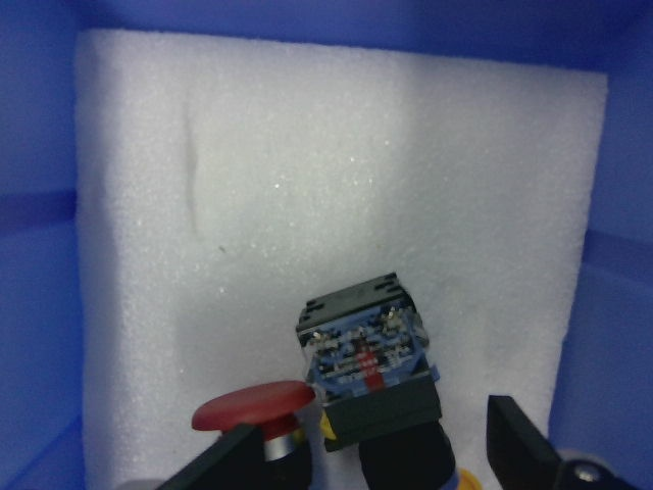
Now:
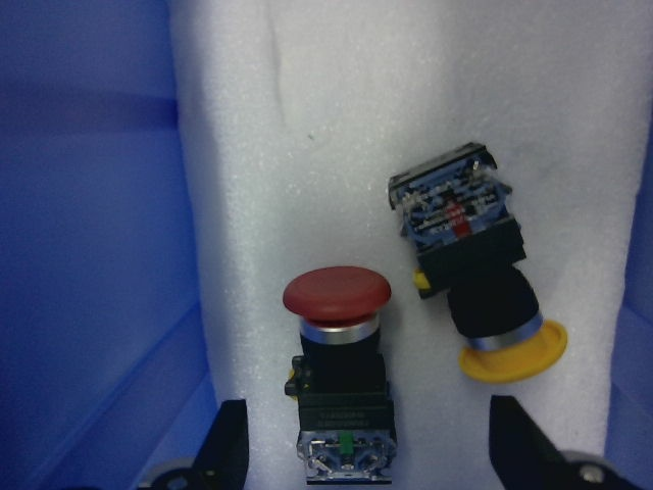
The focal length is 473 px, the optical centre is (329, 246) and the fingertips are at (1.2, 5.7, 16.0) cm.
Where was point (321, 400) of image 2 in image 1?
out of view
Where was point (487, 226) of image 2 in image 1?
[401, 379]
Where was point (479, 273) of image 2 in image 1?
[390, 429]
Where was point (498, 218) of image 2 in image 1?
[413, 372]
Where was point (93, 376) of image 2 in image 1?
out of view
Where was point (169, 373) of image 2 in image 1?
out of view
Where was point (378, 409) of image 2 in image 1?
out of view
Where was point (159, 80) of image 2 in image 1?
[56, 169]
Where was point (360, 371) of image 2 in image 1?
out of view
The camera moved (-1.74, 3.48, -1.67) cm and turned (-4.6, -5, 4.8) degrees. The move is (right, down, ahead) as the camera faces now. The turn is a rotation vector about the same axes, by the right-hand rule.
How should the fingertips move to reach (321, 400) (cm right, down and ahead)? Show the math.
Match in image 1: out of view, so can't triangulate
Depth by eye ~ 18.8 cm
Right of the camera = (x - centre x) * depth / focal length = (321 - 329) * 18.8 / 473 = -0.3 cm
Down from the camera = (y - centre y) * depth / focal length = (400 - 246) * 18.8 / 473 = 6.1 cm
From the fingertips = (right, down, depth) - fingertips = (-0.3, 6.1, 18.8) - (1.2, 5.7, 16.0) = (-1.5, 0.4, 2.8) cm
Is that point where the fingertips would close? no
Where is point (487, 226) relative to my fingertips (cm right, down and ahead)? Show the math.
Match in image 1: (401, 379)
Lens distortion: small
With the camera's turn undone = (401, 379) rotated by (4.6, 5, -4.8) degrees = (452, 333)
Parallax in y = 333 - 226 = 107 px
Pixels from centre = 333 - 246 = 87 px
Depth = (focal length * move down - pixels from centre * move ahead) / parallax = (473 * 3.48 - 87 * (-1.67)) / 107 = (1646.04 - (-145.29)) / 107 = 1791.33 / 107 = 16.7 cm
Right of the camera = (x - centre x) * depth / focal length = (487 - 329) * 16.7 / 473 = 5.6 cm
Down from the camera = (y - centre y) * depth / focal length = (226 - 246) * 16.7 / 473 = -0.7 cm
From the fingertips = (right, down, depth) - fingertips = (5.6, -0.7, 16.7) - (1.2, 5.7, 16.0) = (4.4, -6.4, 0.7) cm
Is that point where the fingertips would close? no
